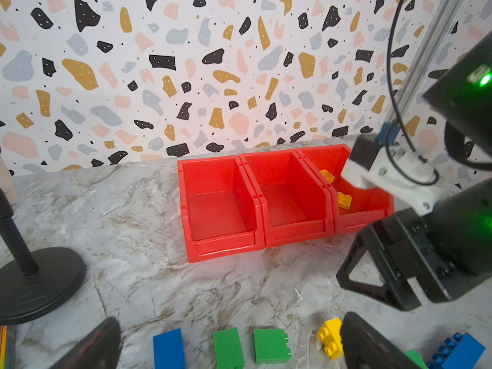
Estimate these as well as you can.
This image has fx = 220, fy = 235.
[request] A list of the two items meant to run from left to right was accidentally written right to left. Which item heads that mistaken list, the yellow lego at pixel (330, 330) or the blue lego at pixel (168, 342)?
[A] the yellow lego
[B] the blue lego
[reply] A
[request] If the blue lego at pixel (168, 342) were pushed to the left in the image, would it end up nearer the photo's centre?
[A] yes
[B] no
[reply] B
